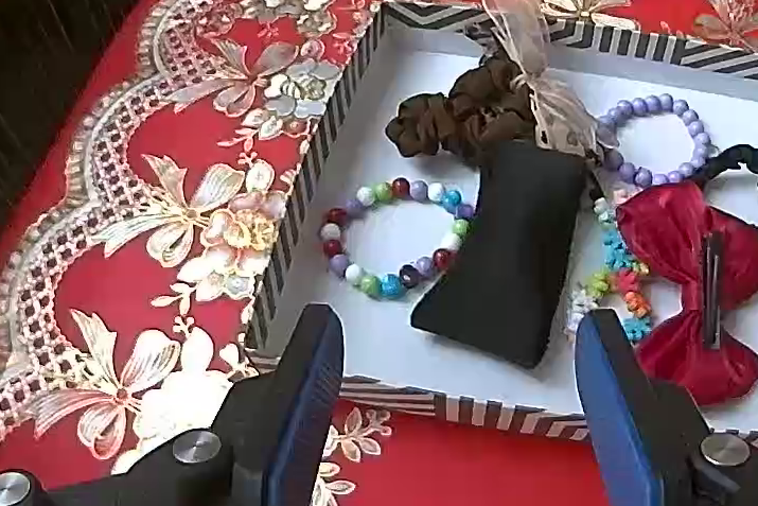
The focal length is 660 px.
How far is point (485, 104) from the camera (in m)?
0.35
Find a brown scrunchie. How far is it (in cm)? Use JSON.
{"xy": [485, 112], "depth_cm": 34.7}
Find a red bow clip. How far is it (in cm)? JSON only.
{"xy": [667, 227], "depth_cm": 29.1}
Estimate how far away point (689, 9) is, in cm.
43.2
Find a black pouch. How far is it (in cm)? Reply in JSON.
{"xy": [496, 299], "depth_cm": 26.8}
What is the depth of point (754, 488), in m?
0.07
